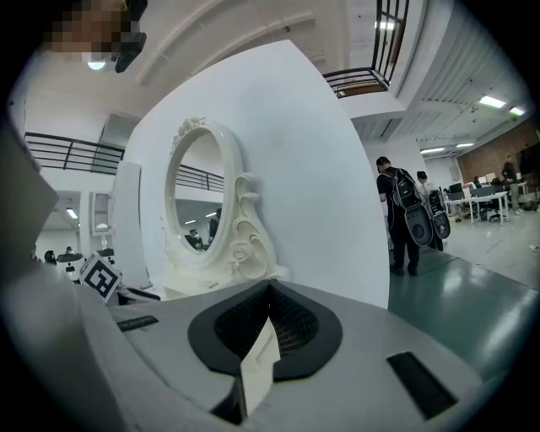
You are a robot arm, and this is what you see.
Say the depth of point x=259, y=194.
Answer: 40.5 cm.
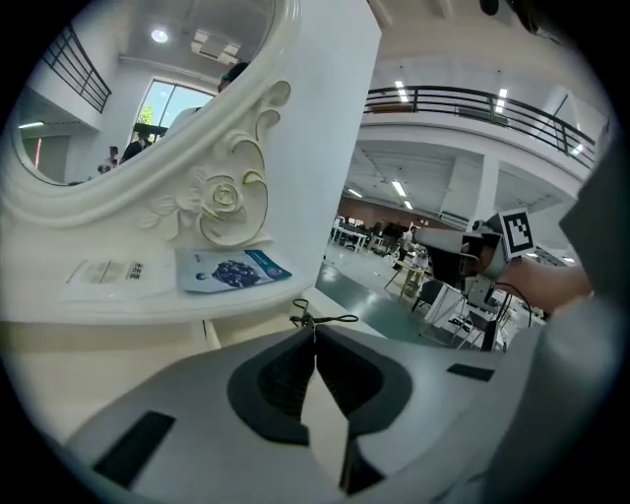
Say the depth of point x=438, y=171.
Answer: 234.0 cm.
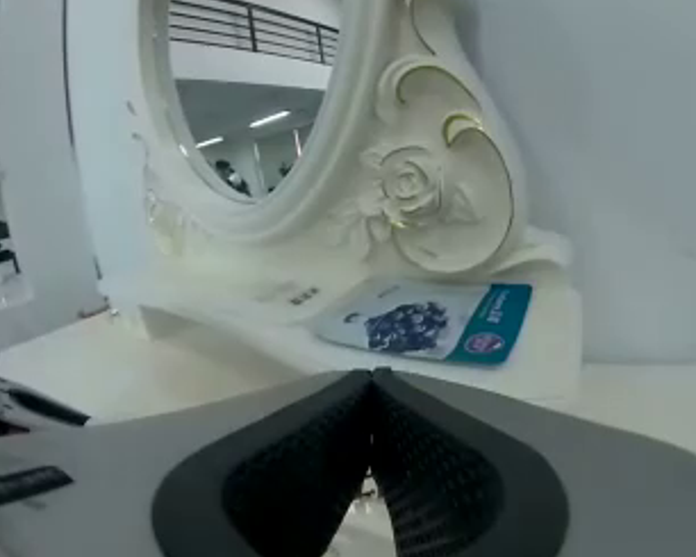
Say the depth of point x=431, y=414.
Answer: 9.0 cm.
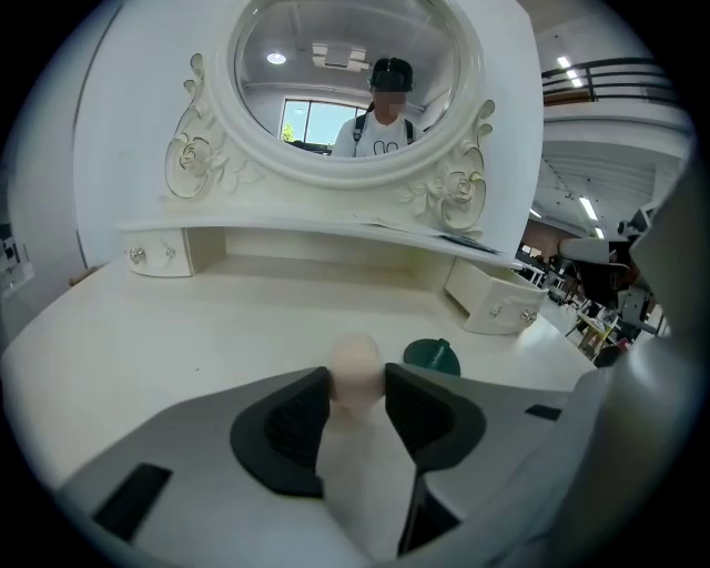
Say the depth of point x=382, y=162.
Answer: 24.1 cm.
